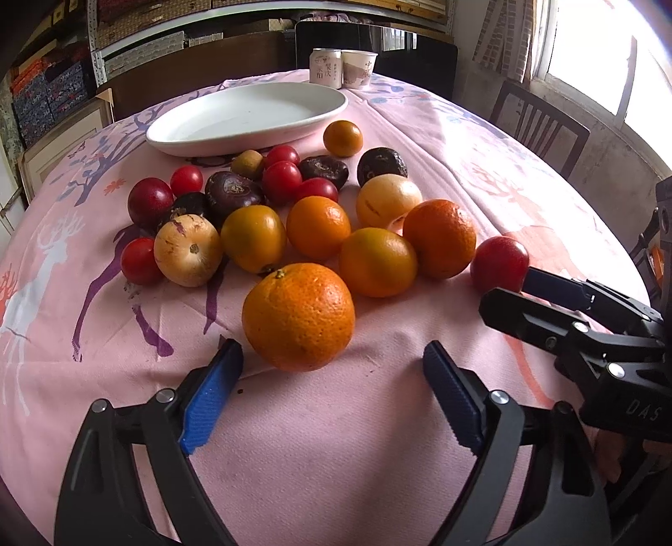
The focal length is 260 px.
nearer the camera? the can or the empty white oval plate
Answer in JSON.
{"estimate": "empty white oval plate"}
I want the one farther from the camera, the paper cup or the large orange. Answer in JSON.
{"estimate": "paper cup"}
Estimate how far the large orange seen at column 298, row 316 lies from the empty white oval plate seen at column 252, row 118 in the physical scene. Use centimetres. Answer in JSON.
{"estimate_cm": 31.5}
